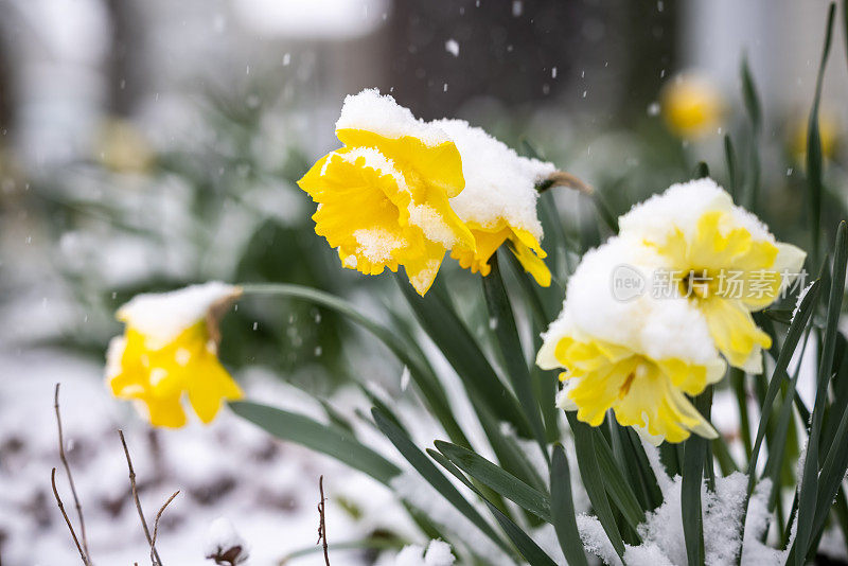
Q: Length of the straight line joining the dried brown stem at [68, 473] and the surface at [377, 220]? No need to be exact. Say it as you would aloud.
A: Twenty centimetres
Q: I'm trying to tell which is farther from the camera, the surface at [437, 225] or the dried brown stem at [68, 473].
A: The dried brown stem at [68, 473]
Q: At what distance from the camera does the surface at [490, 395] appear? No need to be exact. Say it as you would aloud.
A: Fifty-seven centimetres
